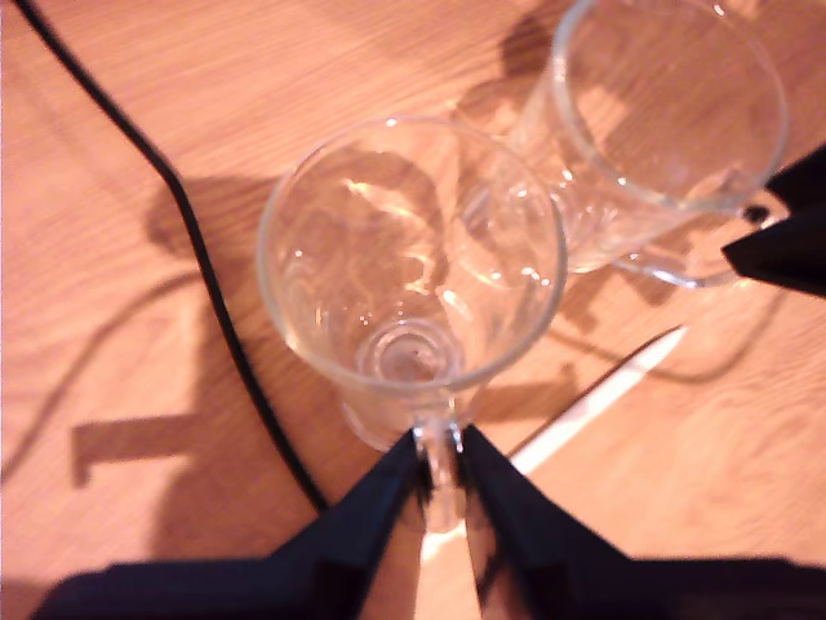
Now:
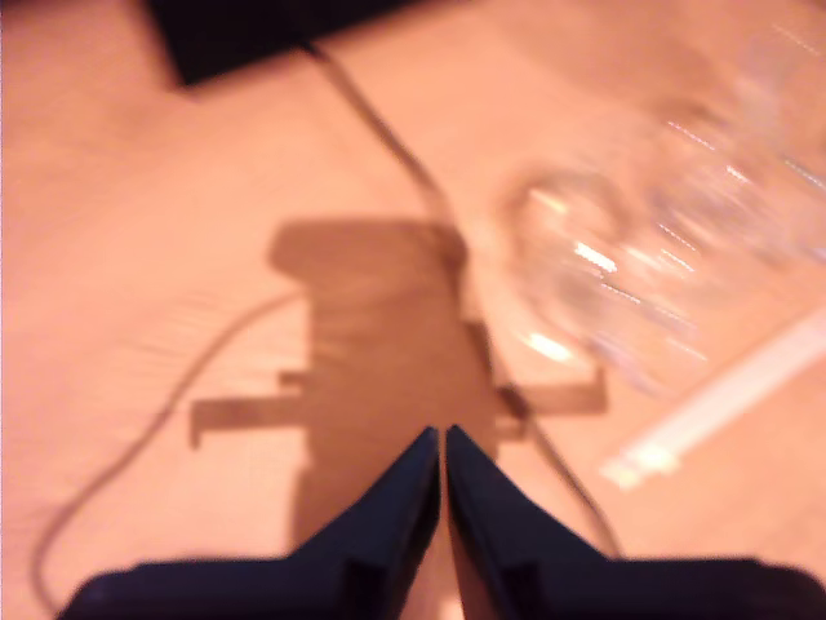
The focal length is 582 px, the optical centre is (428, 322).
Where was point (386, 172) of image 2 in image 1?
[87, 140]
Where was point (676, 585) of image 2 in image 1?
on the gripper
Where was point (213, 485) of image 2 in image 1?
out of view
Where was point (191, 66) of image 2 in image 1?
out of view
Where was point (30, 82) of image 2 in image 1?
out of view
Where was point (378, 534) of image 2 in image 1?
on the gripper
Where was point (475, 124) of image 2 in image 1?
[218, 74]
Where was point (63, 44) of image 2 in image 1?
out of view
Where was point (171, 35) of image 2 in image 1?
out of view
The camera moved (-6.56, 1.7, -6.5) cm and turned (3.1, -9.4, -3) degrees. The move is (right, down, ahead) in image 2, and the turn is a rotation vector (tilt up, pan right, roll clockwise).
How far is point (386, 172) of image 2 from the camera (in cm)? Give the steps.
Match in image 1: (87, 140)
Lens distortion: small
With the camera's turn undone = (87, 140) rotated by (-3.1, 9.4, 3) degrees = (217, 173)
Disparity in x = 217 - 386 = -169 px
Pixels from centre = 217 - 428 = -211 px
Depth = (focal length * move right - pixels from centre * move ahead) / disparity = (582 * (-6.56) - (-211) * (-6.5)) / (-169) = (-3817.92 - 1371.5) / (-169) = -5189.42 / (-169) = 30.7 cm
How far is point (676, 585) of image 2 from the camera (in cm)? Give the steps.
Match in image 1: it moves with the camera, so can't triangulate
Estimated depth ≈ 5.4 cm
